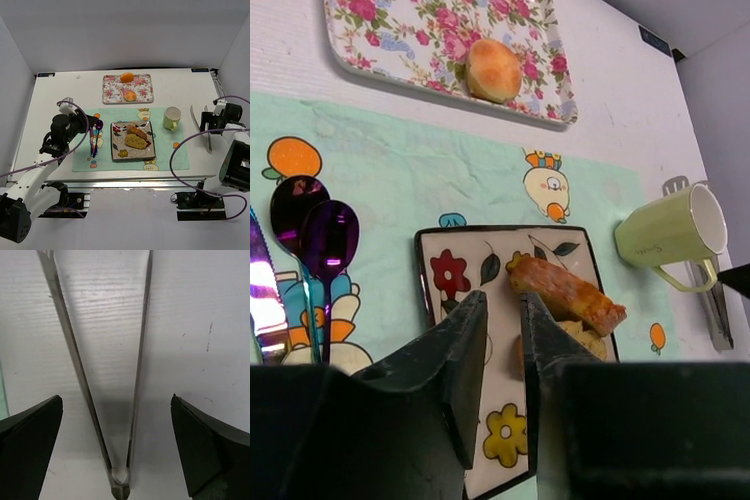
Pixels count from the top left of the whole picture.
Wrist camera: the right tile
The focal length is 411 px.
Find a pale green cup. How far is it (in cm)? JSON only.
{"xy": [667, 236], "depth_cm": 45.3}
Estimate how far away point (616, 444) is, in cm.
3.1
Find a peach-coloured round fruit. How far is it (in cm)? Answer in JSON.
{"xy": [492, 70], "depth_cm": 39.9}
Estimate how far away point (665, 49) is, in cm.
79.2
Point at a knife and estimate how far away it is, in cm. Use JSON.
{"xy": [250, 277], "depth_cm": 25.8}
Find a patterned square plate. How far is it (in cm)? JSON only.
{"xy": [467, 250], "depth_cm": 35.4}
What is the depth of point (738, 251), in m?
0.785
